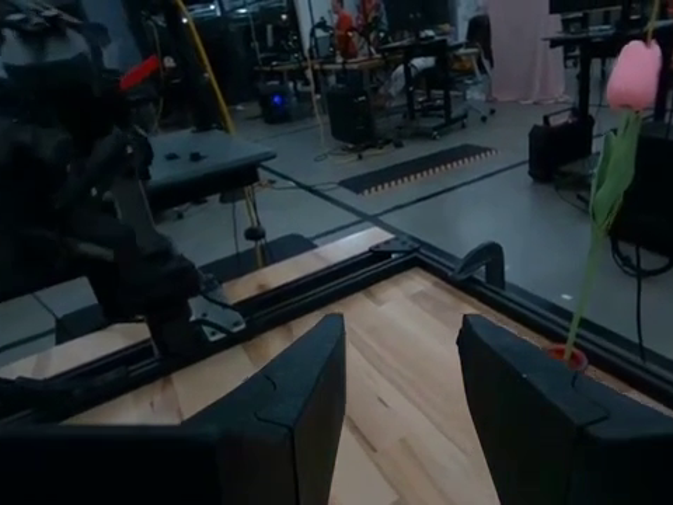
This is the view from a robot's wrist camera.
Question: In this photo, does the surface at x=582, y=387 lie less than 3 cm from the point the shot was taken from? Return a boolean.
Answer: False

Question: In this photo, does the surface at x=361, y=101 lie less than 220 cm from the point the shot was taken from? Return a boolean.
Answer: False

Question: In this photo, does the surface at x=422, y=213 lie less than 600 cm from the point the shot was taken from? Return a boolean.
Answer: True

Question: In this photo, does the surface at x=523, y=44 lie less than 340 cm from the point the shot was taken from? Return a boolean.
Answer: False

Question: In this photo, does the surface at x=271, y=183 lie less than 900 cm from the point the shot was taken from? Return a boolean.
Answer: True

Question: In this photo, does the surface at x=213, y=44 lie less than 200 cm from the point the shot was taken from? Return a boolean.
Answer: False

